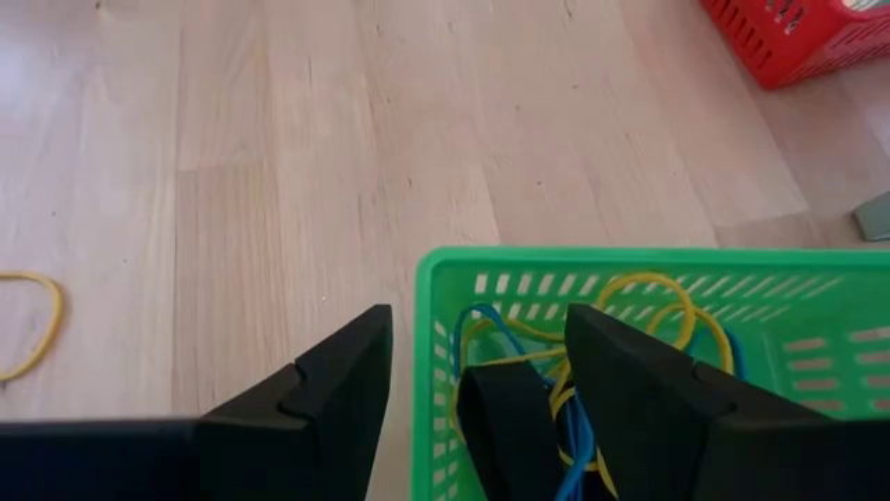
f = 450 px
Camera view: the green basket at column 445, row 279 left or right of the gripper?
left

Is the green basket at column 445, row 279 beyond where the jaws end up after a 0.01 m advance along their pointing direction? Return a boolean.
true

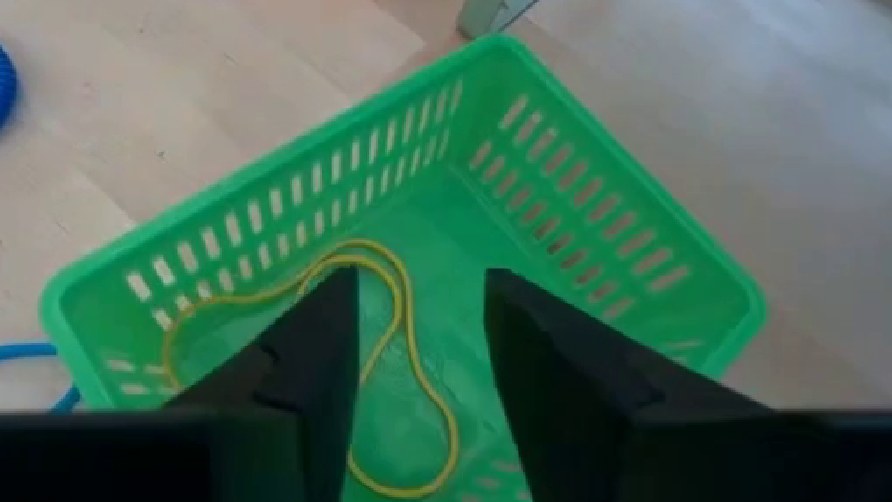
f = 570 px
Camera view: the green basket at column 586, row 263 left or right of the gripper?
right

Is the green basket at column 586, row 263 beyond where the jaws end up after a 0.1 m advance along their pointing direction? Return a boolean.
false

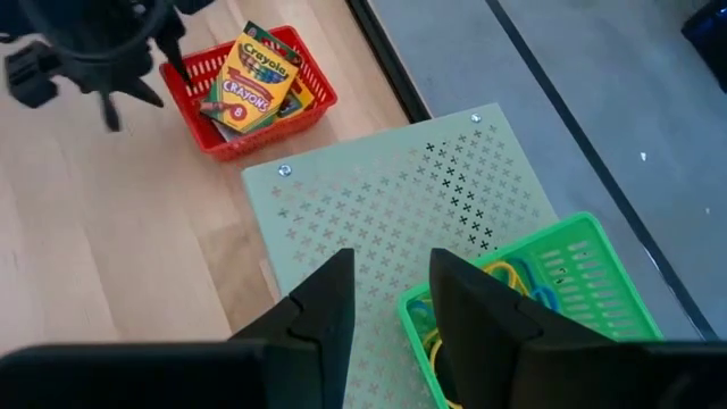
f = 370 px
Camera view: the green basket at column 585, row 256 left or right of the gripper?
right

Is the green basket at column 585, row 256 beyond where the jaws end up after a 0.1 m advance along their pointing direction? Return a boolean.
true

